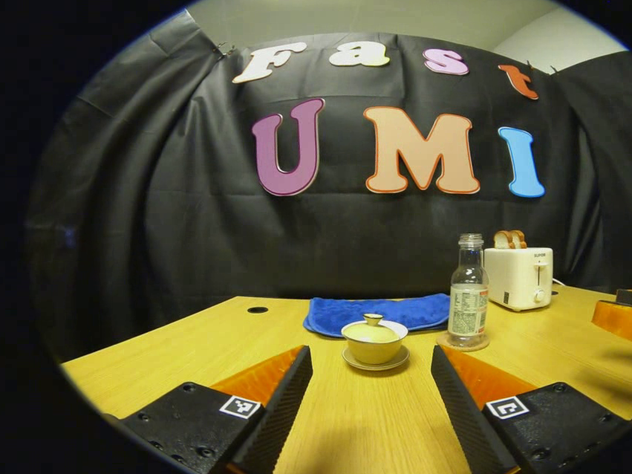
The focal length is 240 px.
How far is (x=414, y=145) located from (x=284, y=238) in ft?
1.594

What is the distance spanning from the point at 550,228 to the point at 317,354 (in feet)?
2.698

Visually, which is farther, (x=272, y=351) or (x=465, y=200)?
(x=465, y=200)

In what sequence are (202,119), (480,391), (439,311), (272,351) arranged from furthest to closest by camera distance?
1. (202,119)
2. (439,311)
3. (272,351)
4. (480,391)

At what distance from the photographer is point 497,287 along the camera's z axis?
445mm

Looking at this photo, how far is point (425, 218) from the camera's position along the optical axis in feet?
1.981

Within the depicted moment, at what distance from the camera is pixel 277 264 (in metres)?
0.695

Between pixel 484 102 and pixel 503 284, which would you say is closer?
pixel 503 284

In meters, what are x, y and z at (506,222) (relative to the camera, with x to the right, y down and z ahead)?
(0.559, -0.059, 0.541)

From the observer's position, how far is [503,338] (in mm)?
261

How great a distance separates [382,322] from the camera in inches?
11.96

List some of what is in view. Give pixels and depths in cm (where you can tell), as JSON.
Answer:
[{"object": "teacup", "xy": [374, 343], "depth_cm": 24.1}, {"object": "folded blue towel", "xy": [383, 307], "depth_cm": 44.5}, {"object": "counter", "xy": [359, 436]}]

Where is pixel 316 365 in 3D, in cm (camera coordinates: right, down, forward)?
(-0.9, 19.7, 28.3)

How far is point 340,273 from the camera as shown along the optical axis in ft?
2.170

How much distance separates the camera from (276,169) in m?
0.683

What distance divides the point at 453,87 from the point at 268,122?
65.8cm

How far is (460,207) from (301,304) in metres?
0.549

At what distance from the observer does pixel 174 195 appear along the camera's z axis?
673mm
